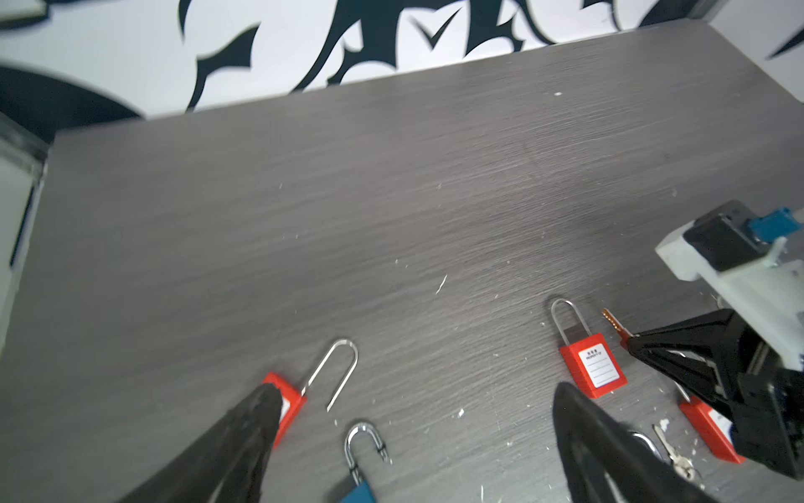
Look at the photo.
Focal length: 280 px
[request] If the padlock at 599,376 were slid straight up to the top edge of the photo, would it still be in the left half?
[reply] No.
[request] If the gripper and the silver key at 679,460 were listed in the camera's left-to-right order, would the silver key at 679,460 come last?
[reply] Yes.
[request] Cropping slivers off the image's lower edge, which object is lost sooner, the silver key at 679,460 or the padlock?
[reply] The silver key.
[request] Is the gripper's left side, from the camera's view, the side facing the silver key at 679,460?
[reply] No.
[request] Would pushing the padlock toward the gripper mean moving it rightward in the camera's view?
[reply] No.
